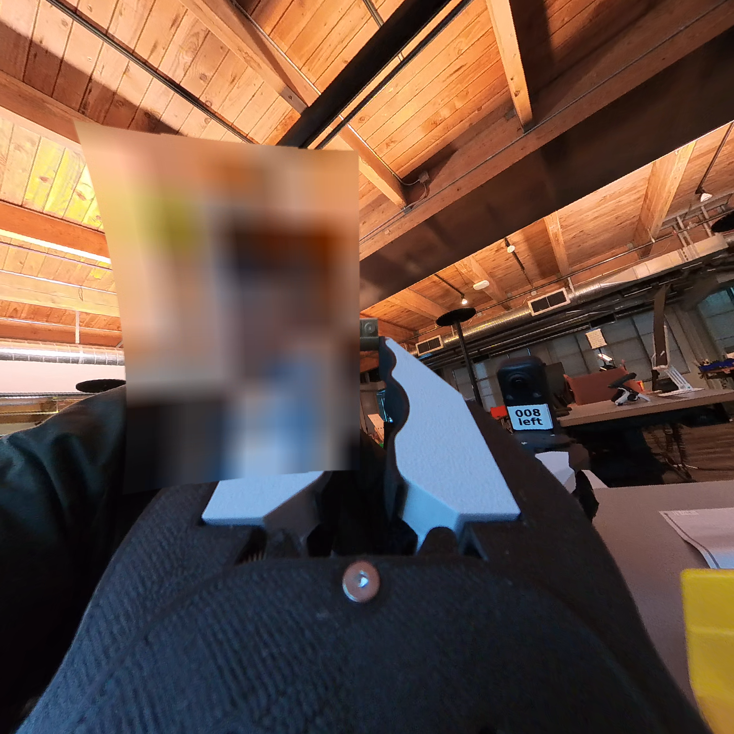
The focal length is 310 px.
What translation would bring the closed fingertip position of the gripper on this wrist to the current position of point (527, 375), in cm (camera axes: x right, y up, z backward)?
(16.6, -2.2, -16.2)

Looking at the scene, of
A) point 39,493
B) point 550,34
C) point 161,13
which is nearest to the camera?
point 39,493

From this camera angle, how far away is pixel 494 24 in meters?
1.968

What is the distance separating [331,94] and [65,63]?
160.1 cm

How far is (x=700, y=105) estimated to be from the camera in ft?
7.532

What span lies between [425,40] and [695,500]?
96.66 inches

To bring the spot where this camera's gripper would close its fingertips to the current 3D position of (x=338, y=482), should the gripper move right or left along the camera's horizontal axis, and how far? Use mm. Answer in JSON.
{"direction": "left", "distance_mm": 44}

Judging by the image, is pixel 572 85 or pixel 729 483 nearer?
pixel 729 483

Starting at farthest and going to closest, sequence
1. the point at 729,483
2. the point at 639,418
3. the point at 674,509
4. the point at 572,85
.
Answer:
1. the point at 572,85
2. the point at 639,418
3. the point at 729,483
4. the point at 674,509

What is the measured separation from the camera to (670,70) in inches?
86.19

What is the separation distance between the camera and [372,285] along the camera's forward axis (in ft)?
12.746

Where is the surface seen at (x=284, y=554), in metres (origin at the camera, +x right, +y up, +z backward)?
(-0.015, -0.035, -0.057)

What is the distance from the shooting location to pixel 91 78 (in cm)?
195.2

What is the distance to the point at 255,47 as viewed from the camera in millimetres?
1819

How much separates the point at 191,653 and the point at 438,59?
10.628 feet

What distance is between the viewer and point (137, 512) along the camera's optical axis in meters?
0.299

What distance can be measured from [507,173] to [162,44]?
264.6cm

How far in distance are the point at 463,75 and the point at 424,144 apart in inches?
23.05

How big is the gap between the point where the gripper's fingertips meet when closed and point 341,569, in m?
0.112

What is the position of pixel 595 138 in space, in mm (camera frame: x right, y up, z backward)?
(1858, 1861, -2509)

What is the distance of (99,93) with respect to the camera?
2029 mm

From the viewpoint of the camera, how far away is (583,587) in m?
0.053

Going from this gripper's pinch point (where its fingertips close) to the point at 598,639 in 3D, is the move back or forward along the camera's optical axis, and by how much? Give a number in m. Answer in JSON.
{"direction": "back", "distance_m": 0.108}

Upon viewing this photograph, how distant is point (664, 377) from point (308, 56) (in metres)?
3.192

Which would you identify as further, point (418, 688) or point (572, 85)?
point (572, 85)

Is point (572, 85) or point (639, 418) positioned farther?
point (572, 85)

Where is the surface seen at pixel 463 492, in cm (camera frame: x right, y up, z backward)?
(2.1, -2.8, -6.8)
